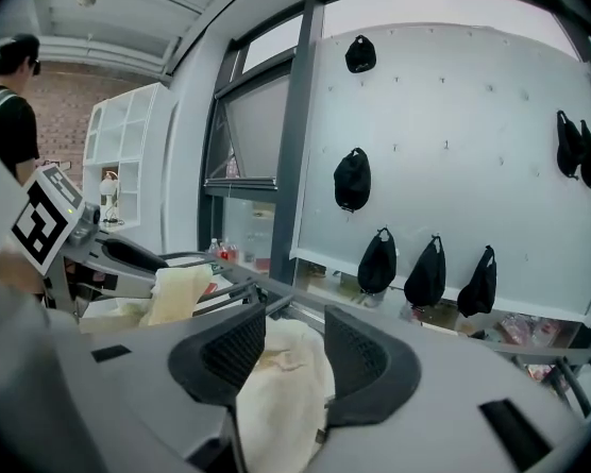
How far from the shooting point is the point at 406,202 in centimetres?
52.5

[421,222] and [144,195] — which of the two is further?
[144,195]

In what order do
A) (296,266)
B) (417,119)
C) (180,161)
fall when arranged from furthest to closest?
1. (180,161)
2. (296,266)
3. (417,119)

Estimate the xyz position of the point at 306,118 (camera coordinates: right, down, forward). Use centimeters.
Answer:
(5.6, -56.2, 66.0)

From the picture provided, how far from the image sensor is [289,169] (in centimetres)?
69.7

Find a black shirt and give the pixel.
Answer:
[9, 111]

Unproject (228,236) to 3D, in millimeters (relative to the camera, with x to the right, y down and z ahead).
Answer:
(-627, 4, 1436)

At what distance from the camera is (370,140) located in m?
0.558

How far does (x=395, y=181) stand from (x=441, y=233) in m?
0.255

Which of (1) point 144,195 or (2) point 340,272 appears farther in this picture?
(1) point 144,195

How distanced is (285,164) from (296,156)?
6.0cm

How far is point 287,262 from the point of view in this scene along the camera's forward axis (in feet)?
2.663

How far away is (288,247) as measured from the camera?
79.3 cm

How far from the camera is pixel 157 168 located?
104.9cm

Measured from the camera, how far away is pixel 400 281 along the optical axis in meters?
0.570

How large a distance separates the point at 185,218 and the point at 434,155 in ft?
5.305

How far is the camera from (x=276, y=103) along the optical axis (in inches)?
32.63

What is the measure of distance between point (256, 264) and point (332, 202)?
0.823m
